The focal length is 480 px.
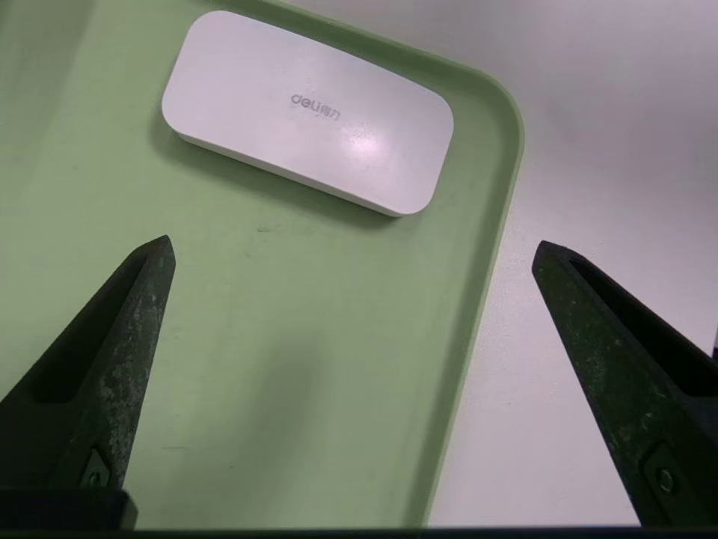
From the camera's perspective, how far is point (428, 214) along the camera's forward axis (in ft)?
0.833

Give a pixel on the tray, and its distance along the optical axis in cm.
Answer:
(26,225), 21.6 cm

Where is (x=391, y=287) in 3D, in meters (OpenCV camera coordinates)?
(0.016, 0.009, 0.248)

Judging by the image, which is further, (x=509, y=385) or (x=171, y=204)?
(x=509, y=385)

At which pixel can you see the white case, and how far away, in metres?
(309, 112), 0.214 metres

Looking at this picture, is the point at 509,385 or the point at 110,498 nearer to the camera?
the point at 110,498

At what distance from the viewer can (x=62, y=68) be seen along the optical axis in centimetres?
22.5

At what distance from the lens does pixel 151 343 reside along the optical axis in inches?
3.99

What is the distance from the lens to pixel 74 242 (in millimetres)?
220

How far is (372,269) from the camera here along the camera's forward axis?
9.70 inches

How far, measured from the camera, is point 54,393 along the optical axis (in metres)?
0.074

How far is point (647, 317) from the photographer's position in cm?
9.6

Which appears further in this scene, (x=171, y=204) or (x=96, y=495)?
(x=171, y=204)

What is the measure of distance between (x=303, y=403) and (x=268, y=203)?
101 millimetres

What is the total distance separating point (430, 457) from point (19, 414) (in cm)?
21.0

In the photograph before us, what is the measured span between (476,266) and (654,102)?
0.142 metres

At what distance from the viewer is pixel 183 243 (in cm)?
23.0

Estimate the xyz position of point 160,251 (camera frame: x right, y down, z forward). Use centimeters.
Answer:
(-4.7, -0.4, 10.9)

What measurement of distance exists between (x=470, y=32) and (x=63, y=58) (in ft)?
0.694
